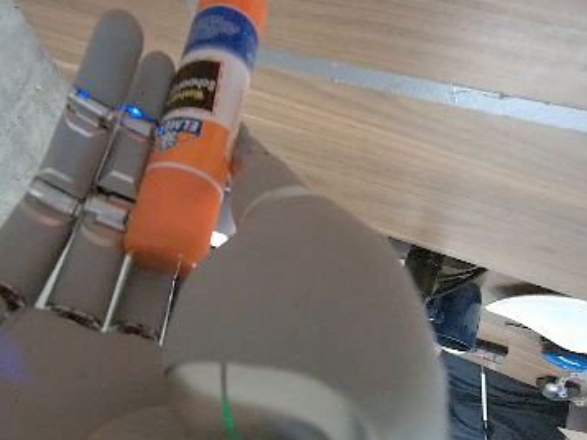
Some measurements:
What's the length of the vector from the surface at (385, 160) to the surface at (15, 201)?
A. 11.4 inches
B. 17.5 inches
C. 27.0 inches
B
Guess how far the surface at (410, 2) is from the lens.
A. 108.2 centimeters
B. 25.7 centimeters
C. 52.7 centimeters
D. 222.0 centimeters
B
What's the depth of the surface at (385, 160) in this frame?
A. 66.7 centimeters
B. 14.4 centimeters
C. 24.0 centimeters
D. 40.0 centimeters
D
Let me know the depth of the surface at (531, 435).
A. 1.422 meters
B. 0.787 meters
A
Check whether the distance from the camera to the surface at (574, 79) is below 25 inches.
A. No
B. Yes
B
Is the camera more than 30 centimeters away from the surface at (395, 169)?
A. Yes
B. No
A
